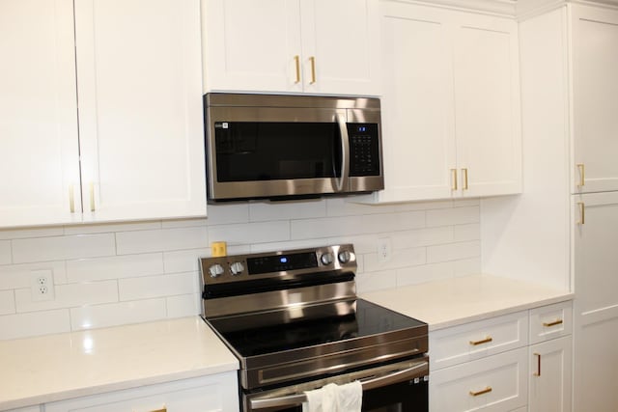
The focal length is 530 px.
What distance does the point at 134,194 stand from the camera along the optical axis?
1.85 meters

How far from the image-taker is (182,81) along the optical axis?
1.90 metres

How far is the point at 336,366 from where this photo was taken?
1.84 meters

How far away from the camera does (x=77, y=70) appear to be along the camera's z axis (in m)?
1.75

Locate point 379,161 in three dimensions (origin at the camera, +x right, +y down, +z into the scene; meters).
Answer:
(0.29, -0.19, 2.24)

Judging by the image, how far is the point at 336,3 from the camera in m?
2.11

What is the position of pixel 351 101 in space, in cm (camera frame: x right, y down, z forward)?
(17, -42, 217)

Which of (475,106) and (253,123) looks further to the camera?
(475,106)

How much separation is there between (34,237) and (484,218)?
221 cm

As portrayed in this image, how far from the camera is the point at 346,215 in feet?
8.41

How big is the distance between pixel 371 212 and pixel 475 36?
3.16 feet

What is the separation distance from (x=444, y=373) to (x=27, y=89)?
1.83m

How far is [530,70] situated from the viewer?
102 inches

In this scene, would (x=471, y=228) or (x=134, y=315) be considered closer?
(x=134, y=315)

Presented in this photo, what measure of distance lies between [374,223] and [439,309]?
56cm

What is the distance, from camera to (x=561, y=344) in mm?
2457

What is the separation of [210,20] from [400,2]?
88cm

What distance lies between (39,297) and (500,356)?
1884mm

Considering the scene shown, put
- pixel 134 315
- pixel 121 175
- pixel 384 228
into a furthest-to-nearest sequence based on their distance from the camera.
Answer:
1. pixel 384 228
2. pixel 134 315
3. pixel 121 175

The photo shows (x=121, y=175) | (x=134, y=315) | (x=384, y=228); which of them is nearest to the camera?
(x=121, y=175)

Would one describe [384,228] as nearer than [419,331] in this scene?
No

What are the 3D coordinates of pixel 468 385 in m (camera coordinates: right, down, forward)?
(0.66, 0.74, 2.21)

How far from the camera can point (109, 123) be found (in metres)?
1.80
